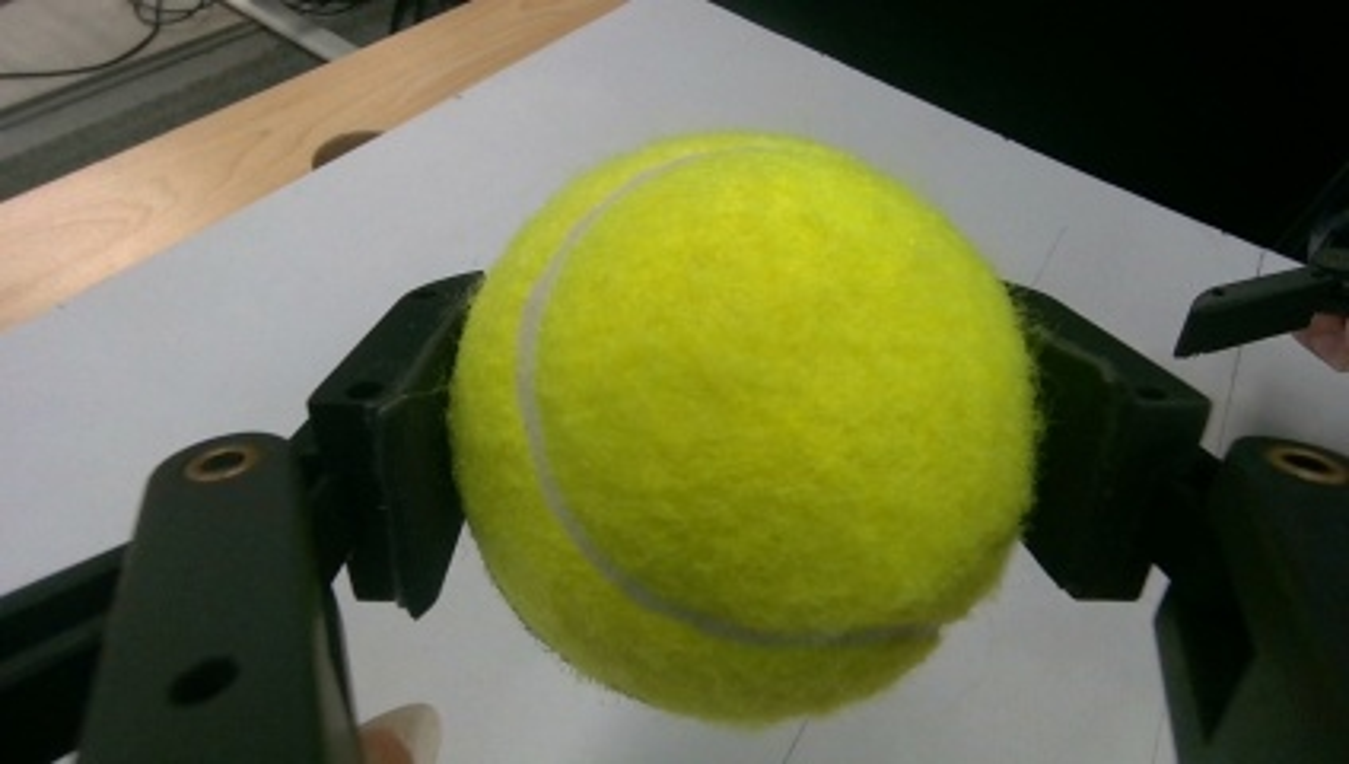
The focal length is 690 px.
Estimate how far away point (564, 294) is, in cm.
5.4
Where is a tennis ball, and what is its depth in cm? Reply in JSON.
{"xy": [742, 389], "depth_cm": 4.9}
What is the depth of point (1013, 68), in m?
0.86
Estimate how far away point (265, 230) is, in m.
0.29
